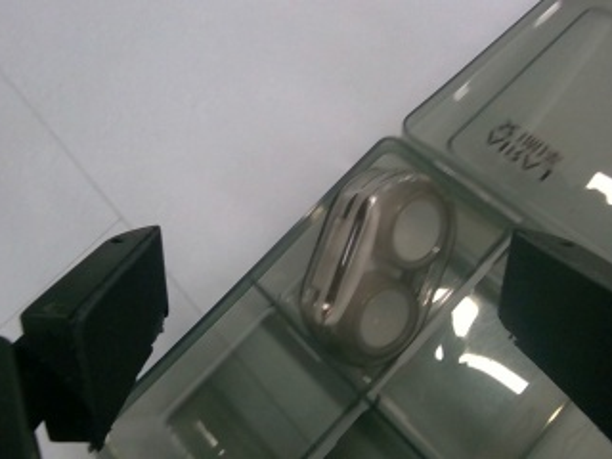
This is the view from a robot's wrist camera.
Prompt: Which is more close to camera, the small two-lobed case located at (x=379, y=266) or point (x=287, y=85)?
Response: the small two-lobed case located at (x=379, y=266)

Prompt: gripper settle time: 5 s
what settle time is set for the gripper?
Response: 5 s

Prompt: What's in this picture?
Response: A wrist-camera view of two black gripper fingers over an open, translucent grey divided box with a small two-lobed case in one compartment, on a pale surface.

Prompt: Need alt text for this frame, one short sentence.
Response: A small clear-and-silver case with two round spots sits in a compartment of a smoky, see-through divided box.

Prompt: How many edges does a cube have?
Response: 12

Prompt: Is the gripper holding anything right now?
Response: Doesn't look like it, the fingers are open

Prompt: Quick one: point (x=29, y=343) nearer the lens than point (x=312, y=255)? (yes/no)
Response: yes

